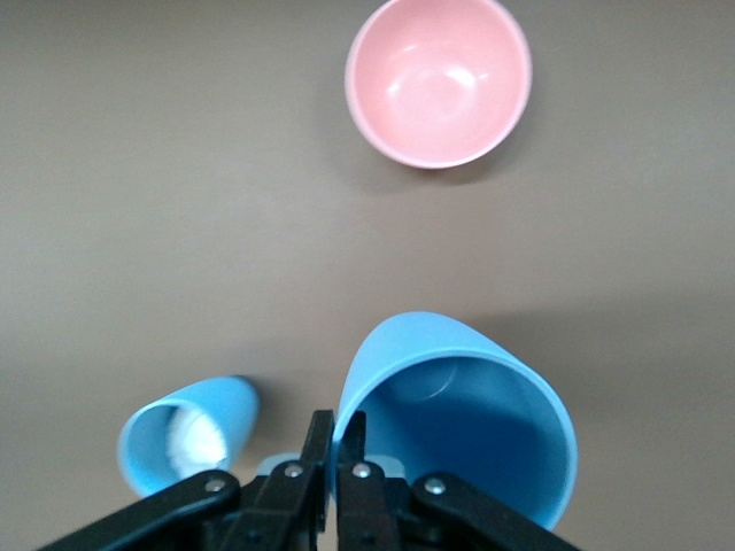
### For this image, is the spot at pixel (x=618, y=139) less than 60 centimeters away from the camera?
yes

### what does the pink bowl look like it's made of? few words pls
Shiny plastic or ceramic

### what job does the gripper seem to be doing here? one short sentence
It seems to be gripping the larger blue cup by its rim to move it.

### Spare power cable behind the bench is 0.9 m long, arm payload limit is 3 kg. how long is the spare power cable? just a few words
0.9 m long

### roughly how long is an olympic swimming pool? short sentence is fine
An Olympic swimming pool is 50 metres long.

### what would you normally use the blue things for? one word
Drinking

